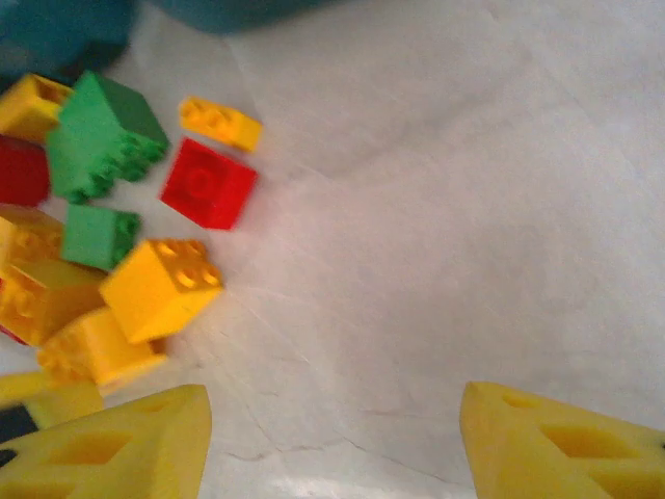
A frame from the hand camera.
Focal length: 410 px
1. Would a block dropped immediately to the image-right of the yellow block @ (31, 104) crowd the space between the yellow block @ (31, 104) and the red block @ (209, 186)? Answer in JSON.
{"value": "yes"}
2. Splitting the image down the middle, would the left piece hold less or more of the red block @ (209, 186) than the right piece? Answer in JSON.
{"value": "more"}
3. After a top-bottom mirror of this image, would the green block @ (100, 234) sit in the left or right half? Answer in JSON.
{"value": "left"}
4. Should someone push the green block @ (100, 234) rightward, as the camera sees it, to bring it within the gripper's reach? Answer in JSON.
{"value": "yes"}
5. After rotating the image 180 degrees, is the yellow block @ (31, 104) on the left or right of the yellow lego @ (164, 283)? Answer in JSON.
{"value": "right"}
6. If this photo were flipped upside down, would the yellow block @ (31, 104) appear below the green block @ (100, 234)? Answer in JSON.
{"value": "yes"}
